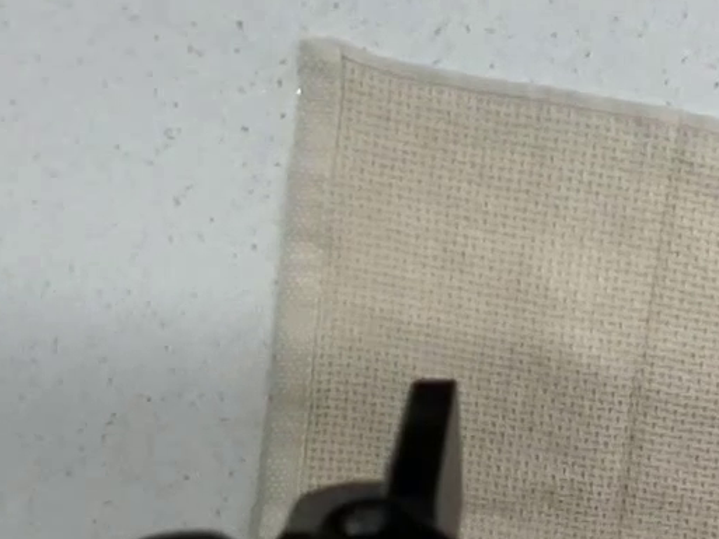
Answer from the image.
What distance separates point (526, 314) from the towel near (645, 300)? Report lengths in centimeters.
5.2 cm
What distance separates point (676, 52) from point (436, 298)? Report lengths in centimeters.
14.5 cm
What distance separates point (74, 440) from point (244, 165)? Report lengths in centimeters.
14.8 cm
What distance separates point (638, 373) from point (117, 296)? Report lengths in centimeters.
22.9 cm
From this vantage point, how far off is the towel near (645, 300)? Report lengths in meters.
0.424 m
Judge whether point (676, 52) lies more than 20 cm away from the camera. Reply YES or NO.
YES
